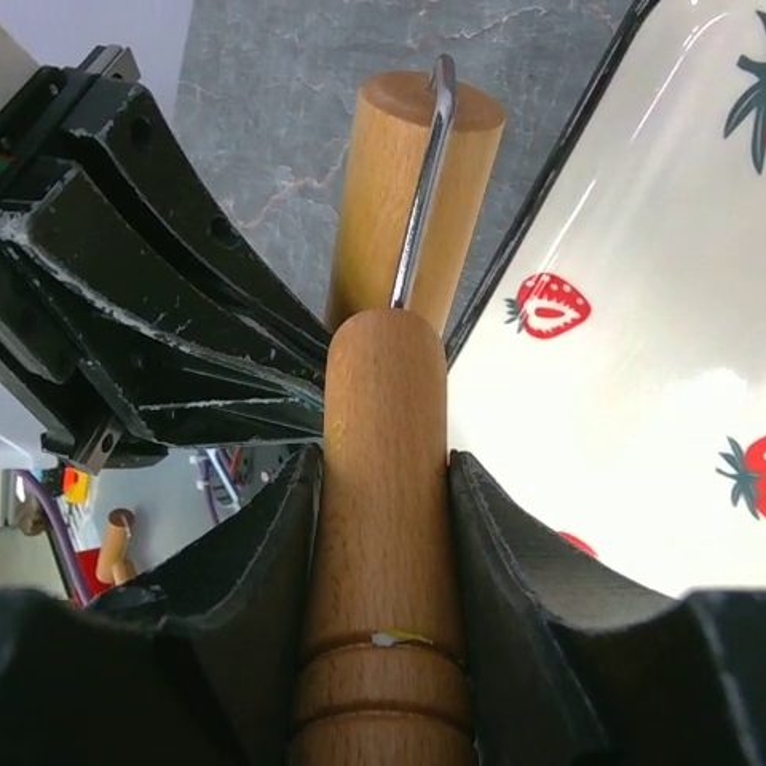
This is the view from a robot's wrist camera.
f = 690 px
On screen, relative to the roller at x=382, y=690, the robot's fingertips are higher.
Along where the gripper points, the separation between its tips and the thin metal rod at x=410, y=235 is 6.2 centimetres.
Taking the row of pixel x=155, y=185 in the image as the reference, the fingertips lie below it.
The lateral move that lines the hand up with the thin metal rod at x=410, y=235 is 0.6 centimetres to the right.
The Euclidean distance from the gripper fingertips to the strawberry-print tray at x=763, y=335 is 16.8 centimetres.
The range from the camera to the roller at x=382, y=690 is 9.7 centimetres.
